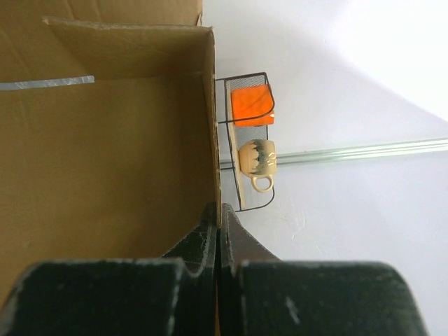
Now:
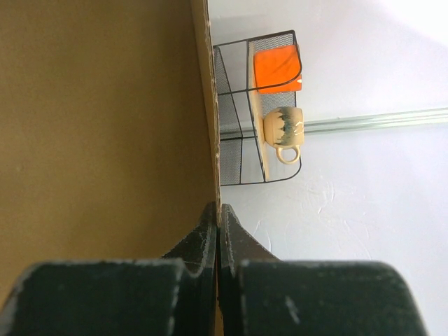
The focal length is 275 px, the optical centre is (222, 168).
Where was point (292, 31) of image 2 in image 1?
[264, 73]
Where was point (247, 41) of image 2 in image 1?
[224, 80]
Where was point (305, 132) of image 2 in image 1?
[277, 163]
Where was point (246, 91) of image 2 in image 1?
[226, 122]
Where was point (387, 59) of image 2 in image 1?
[344, 100]
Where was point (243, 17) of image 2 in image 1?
[220, 59]
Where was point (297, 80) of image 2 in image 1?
[270, 115]
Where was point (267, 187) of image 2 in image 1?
[242, 215]
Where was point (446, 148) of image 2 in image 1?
[398, 177]
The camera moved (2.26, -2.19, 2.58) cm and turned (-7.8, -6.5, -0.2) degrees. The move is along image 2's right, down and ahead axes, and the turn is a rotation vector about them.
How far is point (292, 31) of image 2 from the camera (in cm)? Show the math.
In image 1: (264, 73)
Lens distortion: small
With the camera's turn undone = (264, 73) rotated by (7.8, 6.5, 0.2) degrees = (301, 26)
Disparity in x = 301 − 292 = 9 px, too small to triangulate
Depth ≈ 52.4 cm
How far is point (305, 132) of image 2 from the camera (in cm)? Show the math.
In image 1: (277, 163)
Lens distortion: small
With the camera's turn undone = (277, 163) rotated by (7.8, 6.5, 0.2) degrees = (311, 125)
Disparity in y = 125 − 132 = -7 px, too small to triangulate
Depth ≈ 80.7 cm
